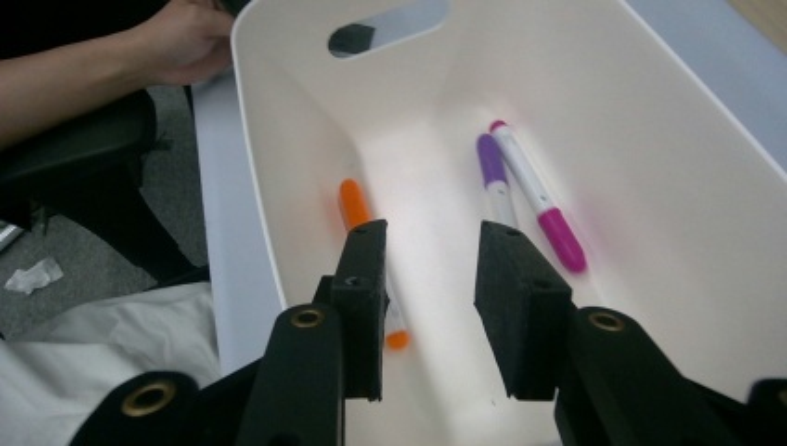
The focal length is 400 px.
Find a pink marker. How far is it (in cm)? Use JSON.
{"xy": [554, 223], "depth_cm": 27.7}
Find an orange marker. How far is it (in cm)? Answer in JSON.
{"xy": [348, 188], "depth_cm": 31.2}
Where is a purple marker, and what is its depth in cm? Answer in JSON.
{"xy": [492, 170], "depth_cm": 30.1}
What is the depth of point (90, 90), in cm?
34.7
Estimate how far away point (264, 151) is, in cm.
19.2
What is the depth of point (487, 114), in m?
0.331
